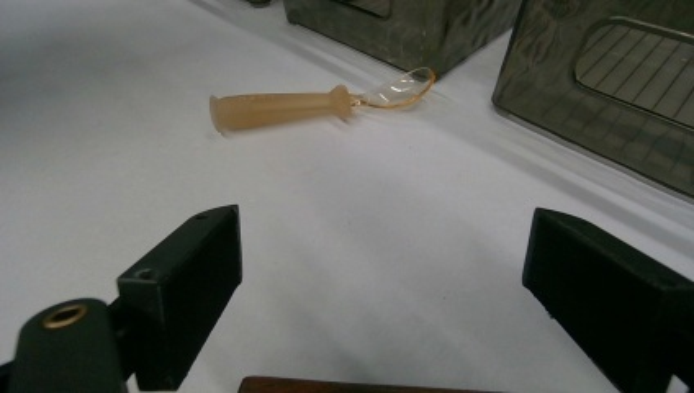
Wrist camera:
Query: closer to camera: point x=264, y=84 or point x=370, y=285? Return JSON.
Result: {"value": "point x=370, y=285"}
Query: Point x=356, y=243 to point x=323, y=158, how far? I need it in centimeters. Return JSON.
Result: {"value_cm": 5.6}
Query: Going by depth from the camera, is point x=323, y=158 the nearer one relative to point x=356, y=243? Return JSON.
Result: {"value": false}
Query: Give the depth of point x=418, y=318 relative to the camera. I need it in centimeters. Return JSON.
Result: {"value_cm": 13.3}
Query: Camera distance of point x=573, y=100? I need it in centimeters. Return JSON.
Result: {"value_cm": 16.7}
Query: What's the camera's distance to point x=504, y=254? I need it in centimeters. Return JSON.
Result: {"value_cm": 14.8}
